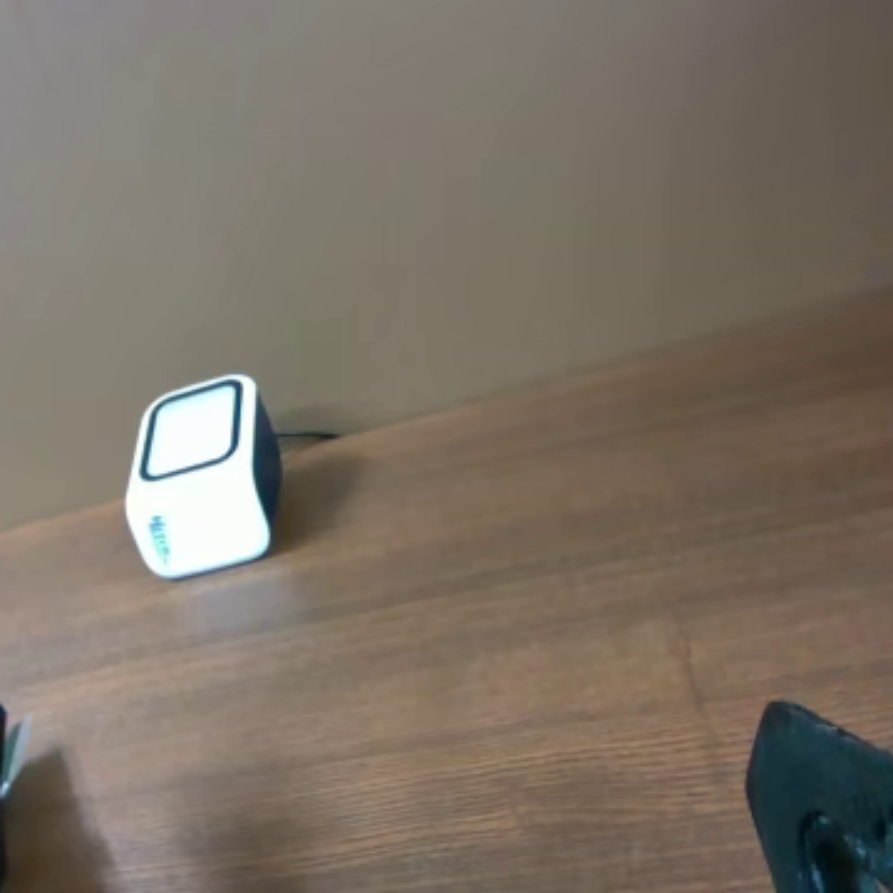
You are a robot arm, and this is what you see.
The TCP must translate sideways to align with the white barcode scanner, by ten centimetres to the left.
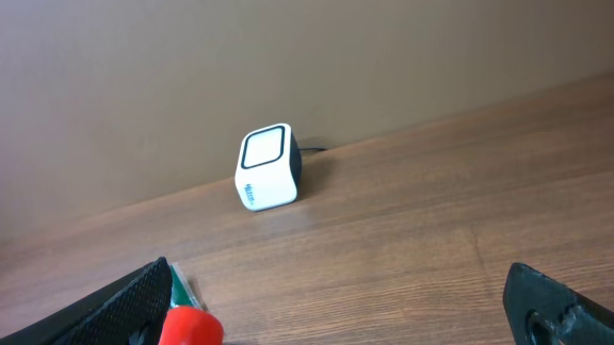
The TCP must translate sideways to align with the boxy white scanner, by ten centimetres to the left.
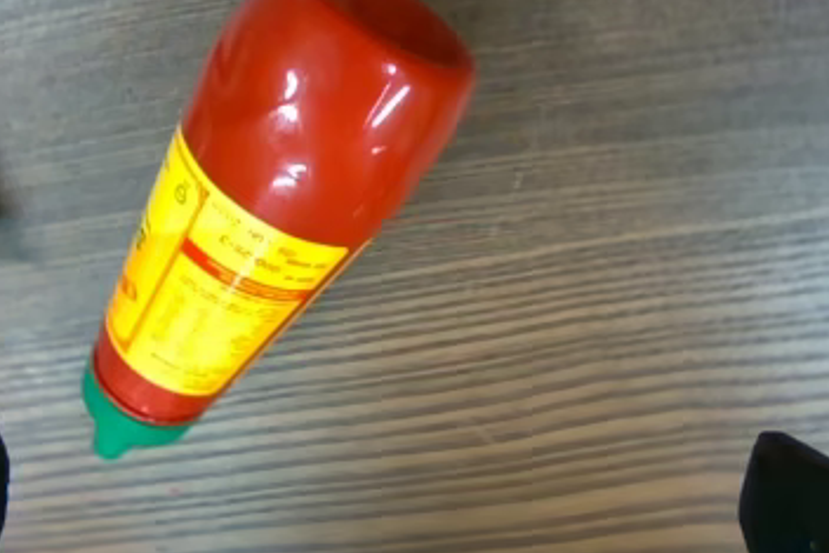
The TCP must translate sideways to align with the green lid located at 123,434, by eight centimetres to the left.
